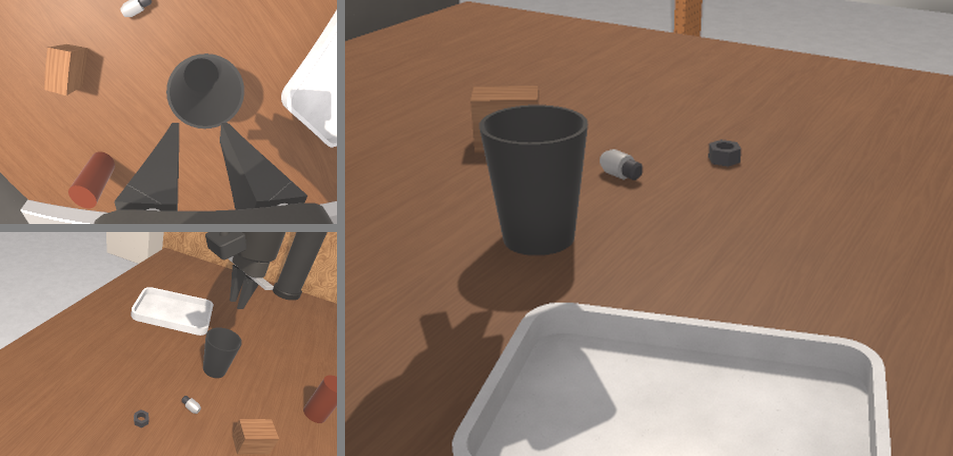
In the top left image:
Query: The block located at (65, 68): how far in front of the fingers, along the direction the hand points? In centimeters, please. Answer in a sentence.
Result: For the fingertips to be even with the block located at (65, 68), the arm must advance 13 cm.
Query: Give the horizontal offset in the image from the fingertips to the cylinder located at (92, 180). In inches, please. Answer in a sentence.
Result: Centering the tool tip on the cylinder located at (92, 180) calls for a sideways translation of 5 in to the left.
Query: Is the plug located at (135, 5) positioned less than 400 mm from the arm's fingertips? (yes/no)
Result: yes
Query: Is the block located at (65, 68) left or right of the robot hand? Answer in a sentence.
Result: For alignment with the block located at (65, 68), the direction of travel is left.
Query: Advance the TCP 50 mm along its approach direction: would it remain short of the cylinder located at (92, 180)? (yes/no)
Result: yes
